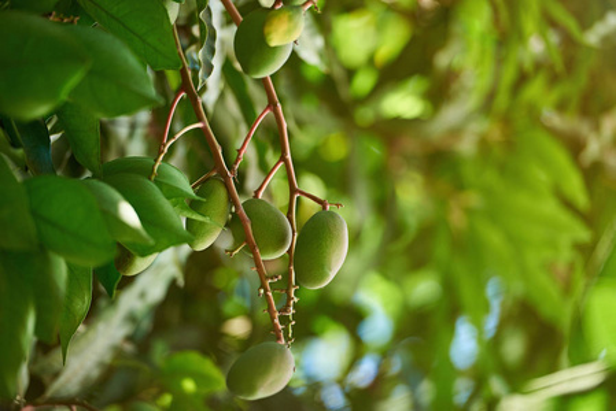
What's the distance from my viewpoint to the fruit stalk @ <231, 188>? No need to be exact. Say it as you would aloud.
thirty-six inches
What's the distance from my viewpoint to the point at <15, 219>? No need to be exact. Say it as you would aloud.
twenty-six inches
What's the distance from my viewpoint to the green leaf @ <111, 76>? No need to be exact. Say it as you would aloud.
twenty-eight inches
What's the distance from my viewpoint to the unripe mango fruit @ <320, 250>? No need to be exact. Say it as you would aloud.
thirty-six inches
What's the distance from my viewpoint to the point at <69, 256>? No need to be exact. Say it as you would aloud.
twenty-seven inches
What's the distance from my viewpoint to the point at <84, 97>? No need to be exact. Say it as you would aloud.
twenty-eight inches
